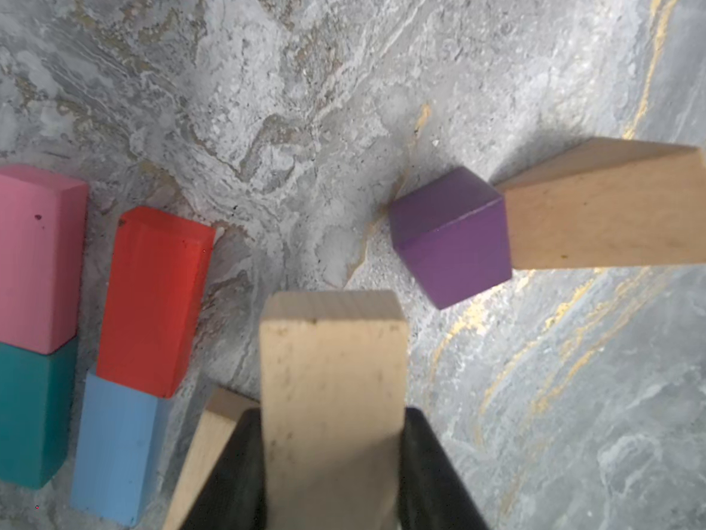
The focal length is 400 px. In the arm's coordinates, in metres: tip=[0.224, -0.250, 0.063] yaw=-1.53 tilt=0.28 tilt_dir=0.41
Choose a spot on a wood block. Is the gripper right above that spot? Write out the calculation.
Wood block: at (333, 357)
Where the gripper would land: (336, 432)
Gap right in the image ≈ 0.001 m
Gap up in the image ≈ 0.025 m
Image right, in the arm's axes = (cos(yaw), sin(yaw)) = (cos(-1.53), sin(-1.53)) = (0.041, -0.999)
Image up, in the arm's axes = (-sin(yaw), cos(yaw)) = (0.999, 0.041)
Move = gap right · image right + gap up · image up = 0.001 · (0.041, -0.999) + 0.025 · (0.999, 0.041) = (0.025, 0.000) m
Target = tip + move = (0.224, -0.250) + (0.025, 0.000) = (0.249, -0.250) m
Distance to move = √(0.025² + 0.000²) = 0.025 m
Lined up (within 0.02 m)? 0.025 ≥ 0.02, so no
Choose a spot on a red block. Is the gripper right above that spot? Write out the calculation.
Red block: at (152, 301)
Where the gripper would land: (336, 432)
Gap right in the image ≈ -0.067 m
Gap up in the image ≈ 0.011 m
Image right, in the arm's axes = (cos(yaw), sin(yaw)) = (cos(-1.53), sin(-1.53)) = (0.041, -0.999)
Image up, in the arm's axes = (-sin(yaw), cos(yaw)) = (0.999, 0.041)
Move = gap right · image right + gap up · image up = -0.067 · (0.041, -0.999) + 0.011 · (0.999, 0.041) = (0.008, 0.067) m
Target = tip + move = (0.224, -0.250) + (0.008, 0.067) = (0.232, -0.183) m
Distance to move = √(0.008² + 0.067²) = 0.067 m
Lined up (within 0.02 m)? 0.067 ≥ 0.02, so no
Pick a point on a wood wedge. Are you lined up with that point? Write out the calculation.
Wood wedge: at (610, 207)
Where the gripper would land: (336, 432)
Gap right in the image ≈ 0.071 m
Gap up in the image ≈ 0.046 m
Image right, in the arm's axes = (cos(yaw), sin(yaw)) = (cos(-1.53), sin(-1.53)) = (0.041, -0.999)
Image up, in the arm's axes = (-sin(yaw), cos(yaw)) = (0.999, 0.041)
Move = gap right · image right + gap up · image up = 0.071 · (0.041, -0.999) + 0.046 · (0.999, 0.041) = (0.049, -0.069) m
Target = tip + move = (0.224, -0.250) + (0.049, -0.069) = (0.273, -0.319) m
Distance to move = √(0.049² + (-0.069)²) = 0.085 m
Lined up (within 0.02 m)? 0.085 ≥ 0.02, so no
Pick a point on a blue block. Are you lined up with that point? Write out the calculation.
Blue block: at (115, 450)
Where the gripper would land: (336, 432)
Gap right in the image ≈ -0.089 m
Gap up in the image ≈ -0.047 m
Image right, in the arm's axes = (cos(yaw), sin(yaw)) = (cos(-1.53), sin(-1.53)) = (0.041, -0.999)
Image up, in the arm's axes = (-sin(yaw), cos(yaw)) = (0.999, 0.041)
Move = gap right · image right + gap up · image up = -0.089 · (0.041, -0.999) + (-0.047) · (0.999, 0.041) = (-0.051, 0.087) m
Target = tip + move = (0.224, -0.250) + (-0.051, 0.087) = (0.173, -0.163) m
Distance to move = √((-0.051)² + 0.087²) = 0.101 m
Lined up (within 0.02 m)? 0.101 ≥ 0.02, so no
